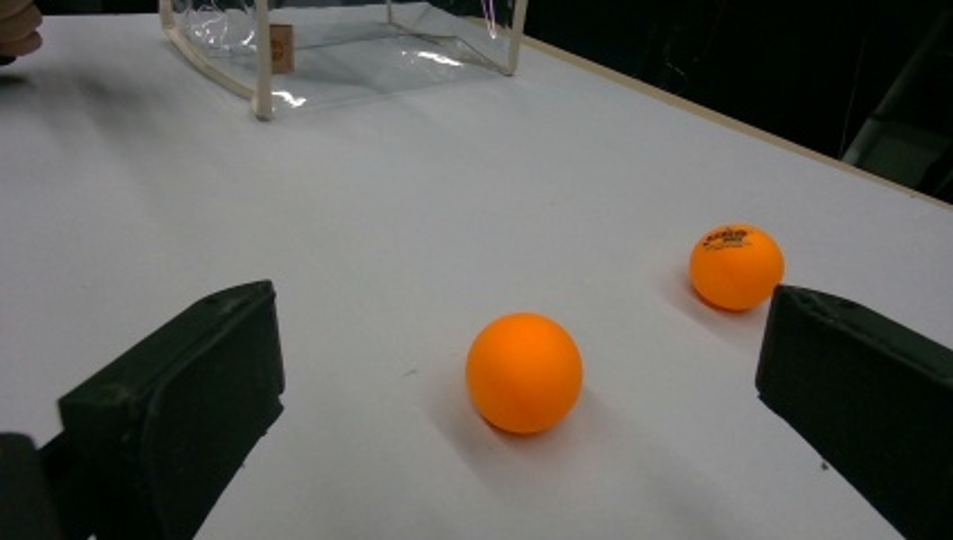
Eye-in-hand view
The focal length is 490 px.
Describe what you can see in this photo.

Two orange balls rest on a white tabletop, and one of them has dark printing on it. Two dark gripper jaws reach in from the left and right edges. At the back is a clear plastic item with cream-coloured edging and a small brown tag, and part of a hand shows at the upper left.

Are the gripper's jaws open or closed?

The gripper's jaws are open.

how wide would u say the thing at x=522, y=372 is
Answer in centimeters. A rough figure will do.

4

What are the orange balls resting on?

The orange balls are resting on a white tabletop.

